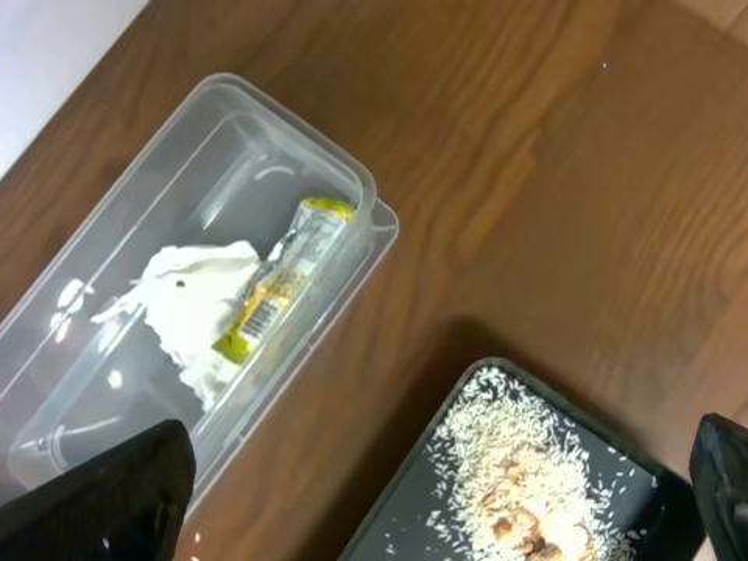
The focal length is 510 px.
To aim the arm at the black tray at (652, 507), jog it 157 mm right and 229 mm down.
Relative to the camera, the black tray sits at a depth of 362 mm.
